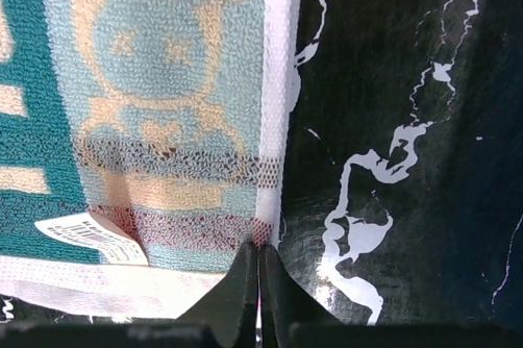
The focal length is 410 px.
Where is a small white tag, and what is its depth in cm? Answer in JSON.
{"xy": [91, 230], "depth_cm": 14.7}
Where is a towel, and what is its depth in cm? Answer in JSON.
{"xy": [109, 84], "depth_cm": 11.7}
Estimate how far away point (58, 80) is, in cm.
11.8
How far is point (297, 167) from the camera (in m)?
0.14
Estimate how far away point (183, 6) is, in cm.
10.4
